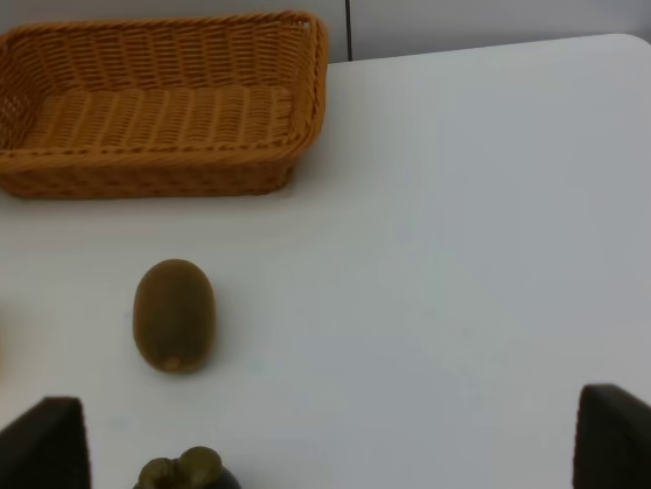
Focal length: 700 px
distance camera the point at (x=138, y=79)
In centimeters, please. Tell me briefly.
About 64.4 centimeters from the camera.
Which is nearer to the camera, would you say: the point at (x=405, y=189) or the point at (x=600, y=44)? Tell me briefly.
Closer: the point at (x=405, y=189)
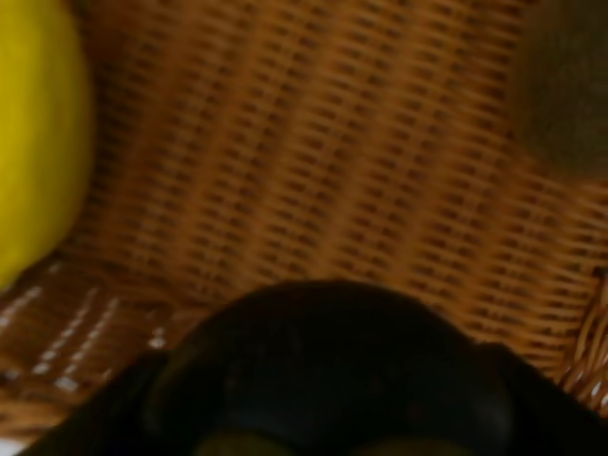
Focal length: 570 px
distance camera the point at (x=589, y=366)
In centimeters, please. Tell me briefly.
About 21.0 centimeters from the camera.
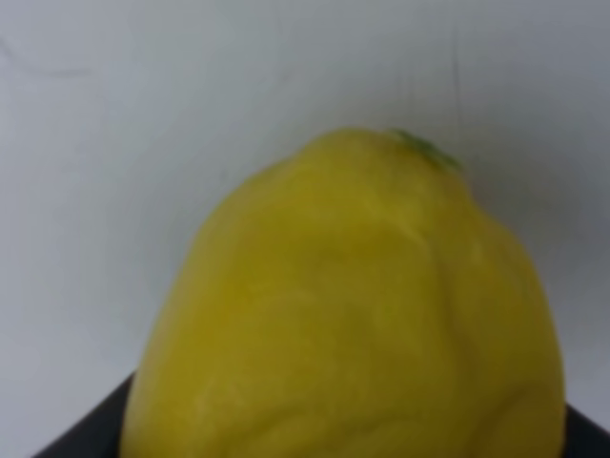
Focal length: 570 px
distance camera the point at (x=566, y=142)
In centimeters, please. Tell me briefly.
About 12.4 centimeters from the camera.
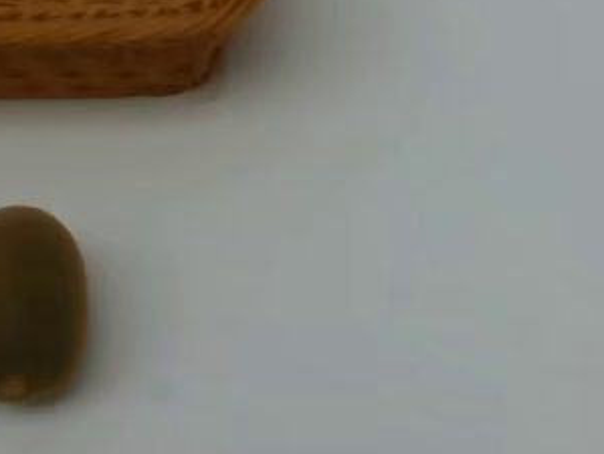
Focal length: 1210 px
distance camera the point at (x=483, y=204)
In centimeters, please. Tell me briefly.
About 49.1 centimeters from the camera.
